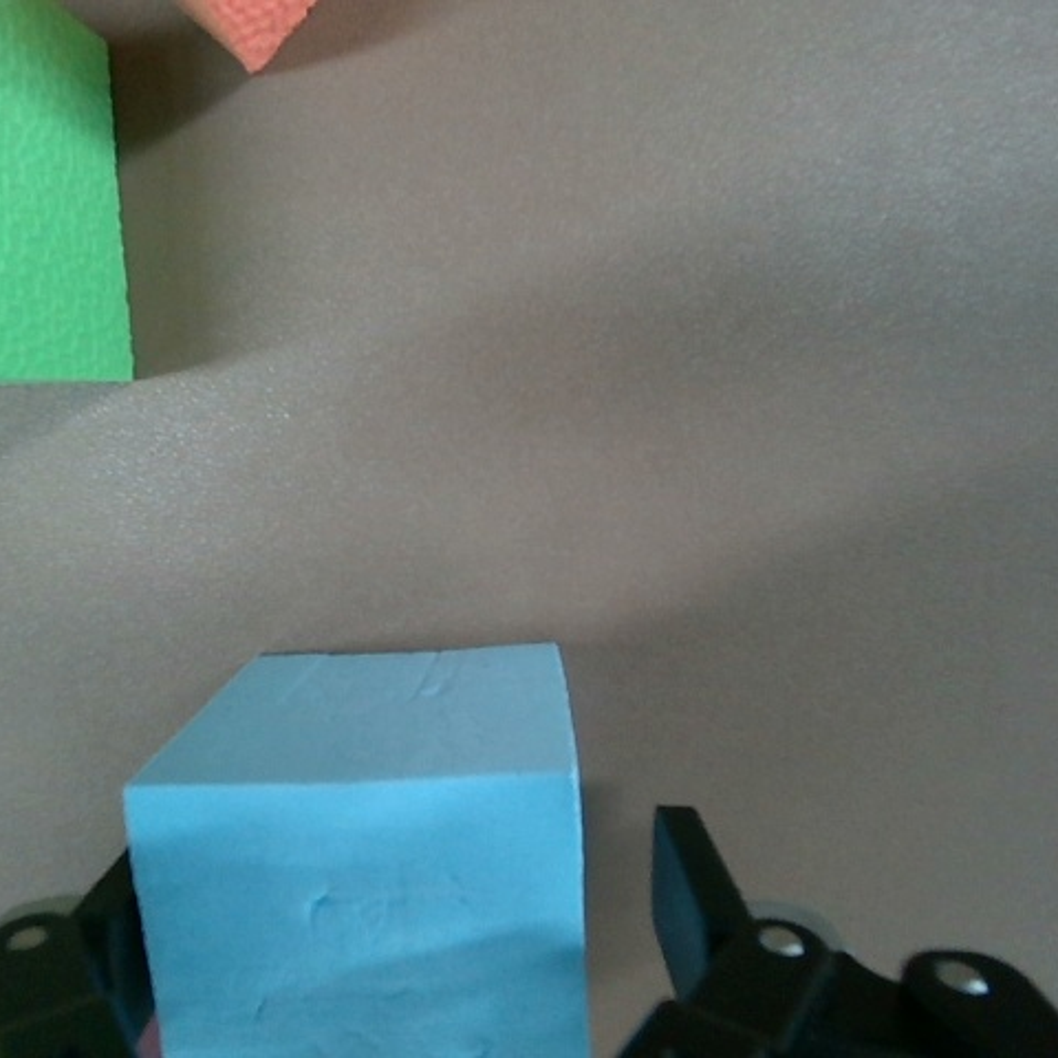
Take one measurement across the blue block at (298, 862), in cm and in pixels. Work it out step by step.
True size ≈ 6.0 cm
Edges: (136, 869), (581, 850)
Apparent size = √((581 - 136)² + (869 - 850)²) = 445 px
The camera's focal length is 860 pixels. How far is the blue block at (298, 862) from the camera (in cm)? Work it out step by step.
Distance from the camera = focal length · true size / apparent size = 860 · 6.0 / 445 = 11.6 cm
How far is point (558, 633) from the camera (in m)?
0.17
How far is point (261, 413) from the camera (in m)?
0.16
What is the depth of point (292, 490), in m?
0.17
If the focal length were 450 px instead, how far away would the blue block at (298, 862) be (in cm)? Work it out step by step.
Distance from the camera = focal length · true size / apparent size = 450 · 6.0 / 445 = 6.1 cm
